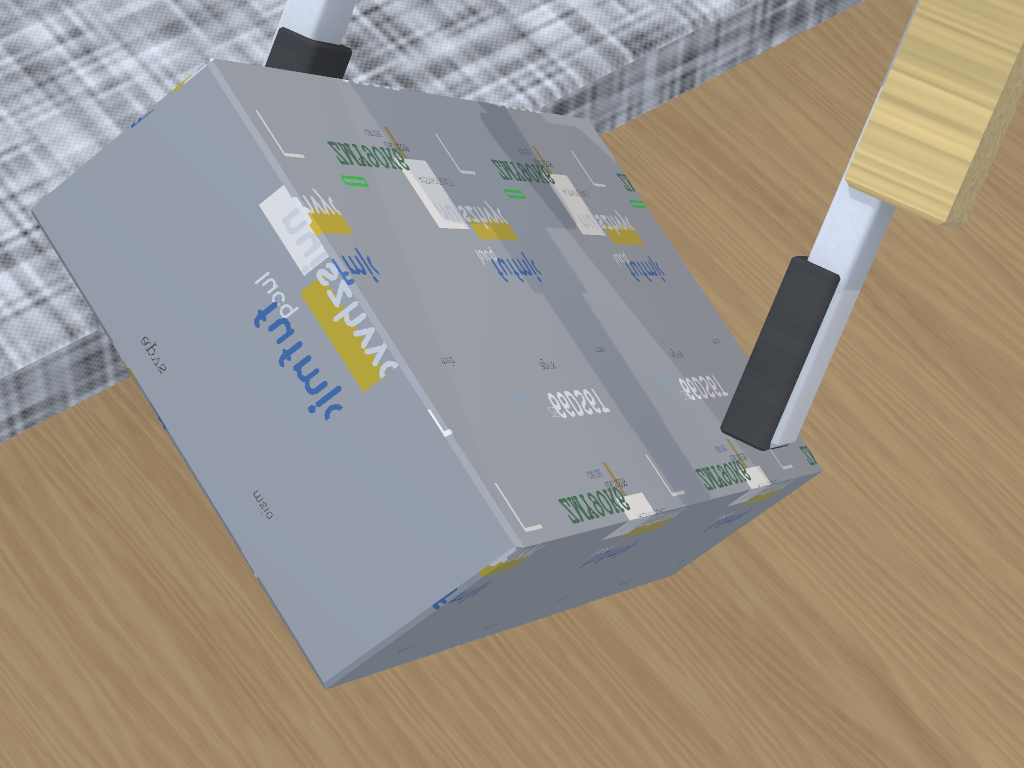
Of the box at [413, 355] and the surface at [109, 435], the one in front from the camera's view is the box at [413, 355].
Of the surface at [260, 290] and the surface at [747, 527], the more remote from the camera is the surface at [747, 527].
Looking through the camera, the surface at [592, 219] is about 0.481 m away.
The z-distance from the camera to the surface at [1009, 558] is 1.436 m.
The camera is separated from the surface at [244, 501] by 0.375 m.
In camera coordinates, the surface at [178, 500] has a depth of 1.450 m.
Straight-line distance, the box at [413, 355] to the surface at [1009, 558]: 1.108 m.
